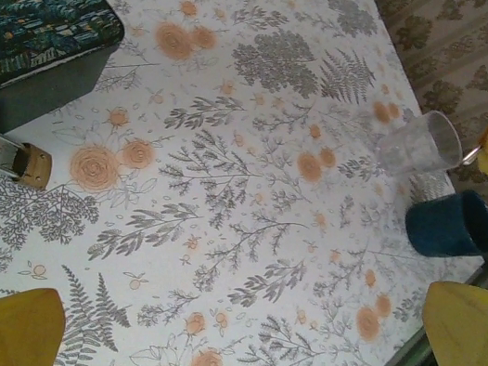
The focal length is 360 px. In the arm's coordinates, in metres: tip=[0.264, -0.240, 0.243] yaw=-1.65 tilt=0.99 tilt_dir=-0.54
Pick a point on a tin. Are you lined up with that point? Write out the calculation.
Tin: at (10, 22)
Spot straight below the gripper: (73, 317)
Offset right in the picture ≈ -0.078 m
Offset up in the picture ≈ 0.166 m
Picture right, in the arm's axes = (cos(yaw), sin(yaw)) = (cos(-1.65), sin(-1.65)) = (-0.079, -0.997)
Picture up, in the arm's axes = (-sin(yaw), cos(yaw)) = (0.997, -0.079)
Move = offset right · picture right + offset up · picture up = -0.078 · (-0.079, -0.997) + 0.166 · (0.997, -0.079) = (0.172, 0.065) m
Goal = tip + move = (0.264, -0.240) + (0.172, 0.065) = (0.436, -0.175) m
Distance to move = √(0.172² + 0.065²) = 0.184 m
Lined up (within 0.02 m)? 0.184 ≥ 0.02, so no
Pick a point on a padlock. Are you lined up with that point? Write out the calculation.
Padlock: at (31, 164)
Spot straight below the gripper: (73, 317)
Offset right in the picture ≈ -0.049 m
Offset up in the picture ≈ 0.102 m
Picture right, in the arm's axes = (cos(yaw), sin(yaw)) = (cos(-1.65), sin(-1.65)) = (-0.079, -0.997)
Picture up, in the arm's axes = (-sin(yaw), cos(yaw)) = (0.997, -0.079)
Move = offset right · picture right + offset up · picture up = -0.049 · (-0.079, -0.997) + 0.102 · (0.997, -0.079) = (0.106, 0.041) m
Goal = tip + move = (0.264, -0.240) + (0.106, 0.041) = (0.370, -0.199) m
Distance to move = √(0.106² + 0.041²) = 0.114 m
Lined up (within 0.02 m)? 0.114 ≥ 0.02, so no
